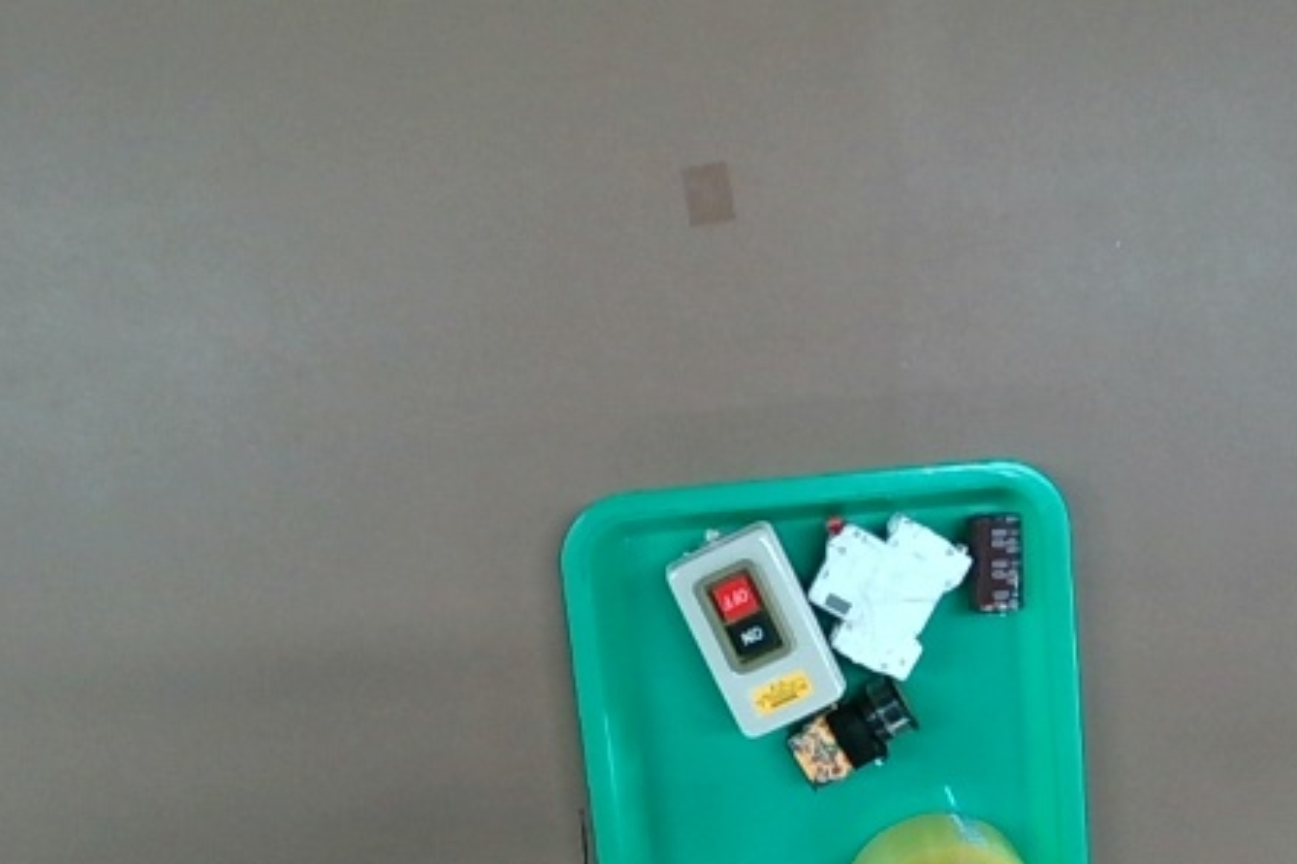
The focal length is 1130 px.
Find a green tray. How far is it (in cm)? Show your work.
Pixel: (719, 850)
Endpoints: (591, 796), (1081, 751)
Size in the image = sqrt((1081 - 591)**2 + (796 - 751)**2) = 492 px
Physical size ~ 26.2 cm
Distance from the camera = focal length * physical size / size in the image = 1130 * 26.2 / 492 = 60.2 cm
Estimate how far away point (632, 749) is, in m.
0.61
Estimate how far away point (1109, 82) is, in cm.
57.2
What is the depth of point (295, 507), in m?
0.60
